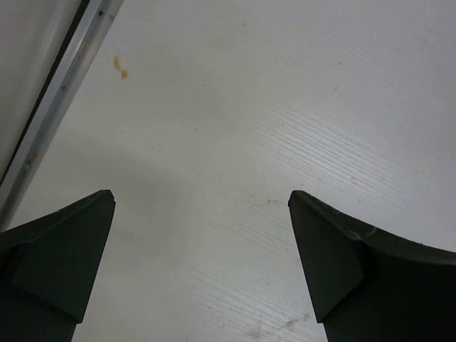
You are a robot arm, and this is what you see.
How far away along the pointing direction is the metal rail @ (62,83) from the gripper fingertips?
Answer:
roughly 14.0 cm
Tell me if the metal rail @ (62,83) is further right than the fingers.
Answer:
no
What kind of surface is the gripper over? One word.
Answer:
Tabletop
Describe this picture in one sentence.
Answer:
Two dark gripper fingers reach in from the lower corners over a mostly bare, scuffed pale surface with yellow marks and a metal strip at the upper left.
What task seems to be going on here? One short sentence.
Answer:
No clear task is visible; the gripper is open with nothing between its fingers.
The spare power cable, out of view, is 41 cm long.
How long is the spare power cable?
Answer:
41 cm
